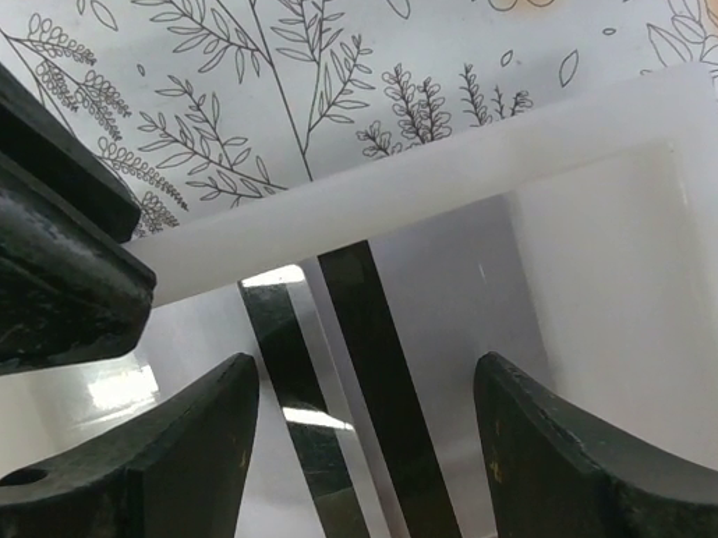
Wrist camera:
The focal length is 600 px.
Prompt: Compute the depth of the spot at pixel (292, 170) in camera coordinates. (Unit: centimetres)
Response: About 16.5 cm from the camera.

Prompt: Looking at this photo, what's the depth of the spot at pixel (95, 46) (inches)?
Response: Roughly 6.3 in.

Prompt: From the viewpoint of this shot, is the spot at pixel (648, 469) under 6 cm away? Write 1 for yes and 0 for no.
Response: 0

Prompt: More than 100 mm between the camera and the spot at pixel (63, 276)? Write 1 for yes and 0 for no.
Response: 0

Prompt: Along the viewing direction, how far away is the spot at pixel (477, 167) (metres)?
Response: Close to 0.089 m.

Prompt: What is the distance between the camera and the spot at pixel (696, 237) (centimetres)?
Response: 9.2 cm from the camera.

